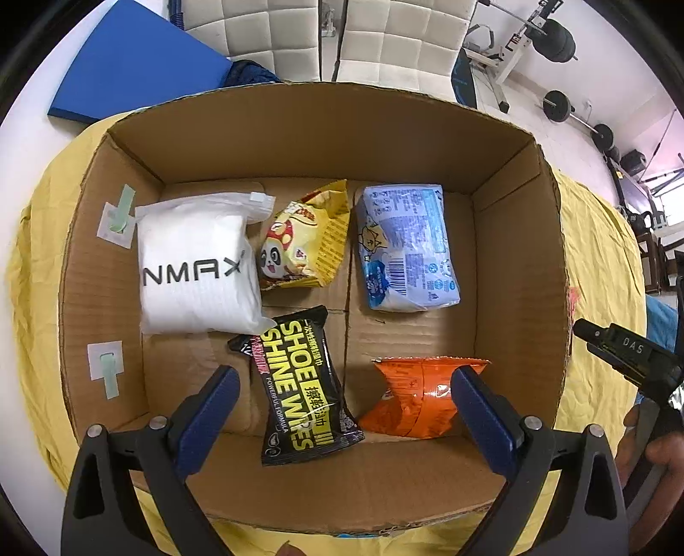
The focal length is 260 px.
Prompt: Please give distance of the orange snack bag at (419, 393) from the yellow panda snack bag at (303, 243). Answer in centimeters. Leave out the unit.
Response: 12.3

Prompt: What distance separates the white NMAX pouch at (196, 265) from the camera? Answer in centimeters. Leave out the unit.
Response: 15.5

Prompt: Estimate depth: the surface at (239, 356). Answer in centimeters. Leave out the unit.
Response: 20.5

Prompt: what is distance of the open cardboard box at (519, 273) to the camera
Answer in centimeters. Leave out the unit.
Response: 16.5

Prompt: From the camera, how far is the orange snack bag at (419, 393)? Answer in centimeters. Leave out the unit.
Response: 15.6

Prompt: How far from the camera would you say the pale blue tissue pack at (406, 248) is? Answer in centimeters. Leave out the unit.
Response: 17.7

